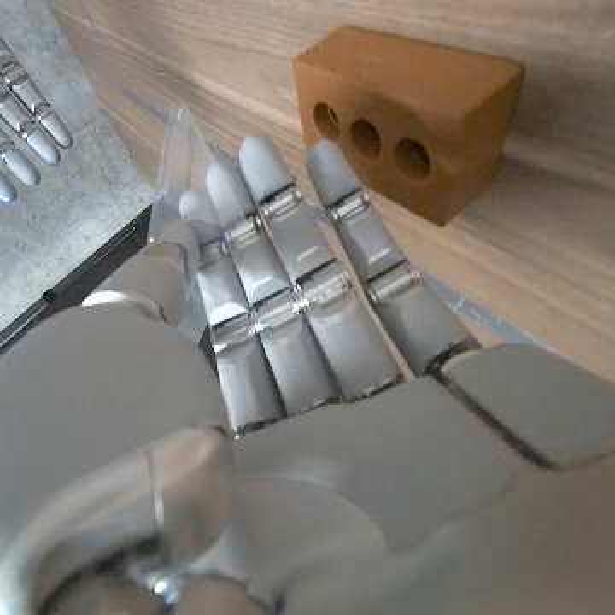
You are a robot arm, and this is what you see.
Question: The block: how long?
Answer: About 10.1 cm

